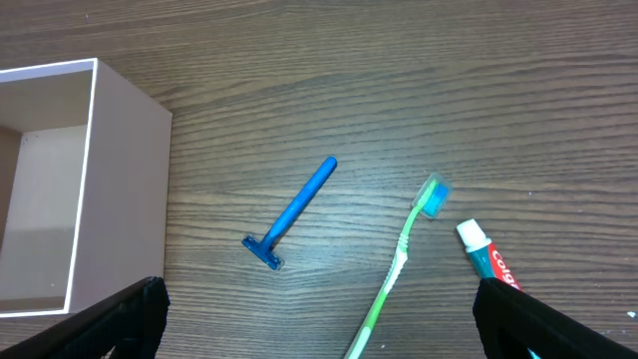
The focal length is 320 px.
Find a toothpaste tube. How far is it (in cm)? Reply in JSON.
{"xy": [485, 258], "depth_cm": 25.5}
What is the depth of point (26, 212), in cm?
34.0
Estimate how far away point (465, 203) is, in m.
0.286
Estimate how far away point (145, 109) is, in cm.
30.0
